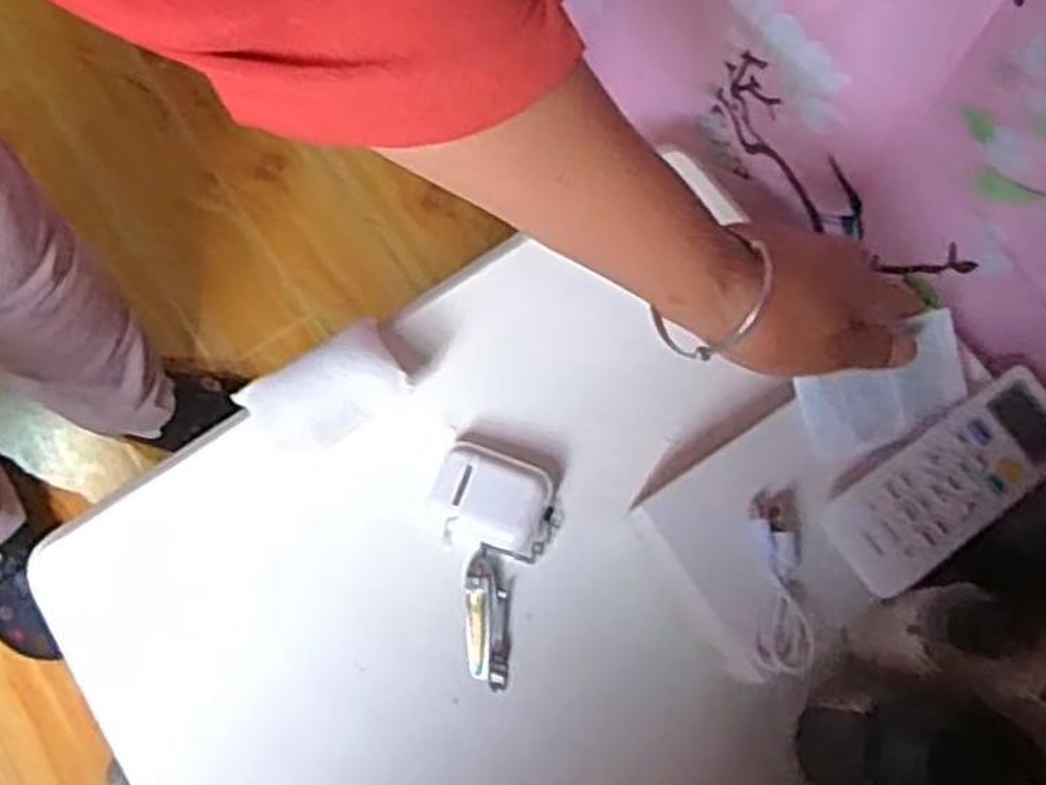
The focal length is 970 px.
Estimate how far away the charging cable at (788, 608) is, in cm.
43.6
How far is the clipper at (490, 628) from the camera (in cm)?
49.4
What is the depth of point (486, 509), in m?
0.49
